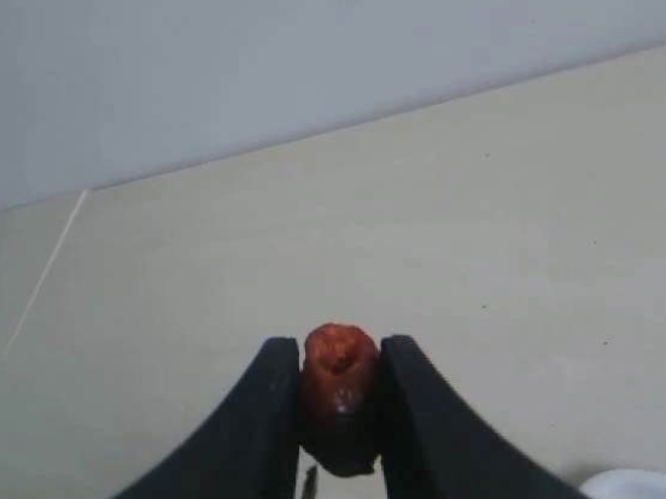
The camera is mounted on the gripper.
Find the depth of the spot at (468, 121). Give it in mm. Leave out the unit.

443

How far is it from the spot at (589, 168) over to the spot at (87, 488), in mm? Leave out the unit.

451

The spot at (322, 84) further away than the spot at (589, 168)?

yes

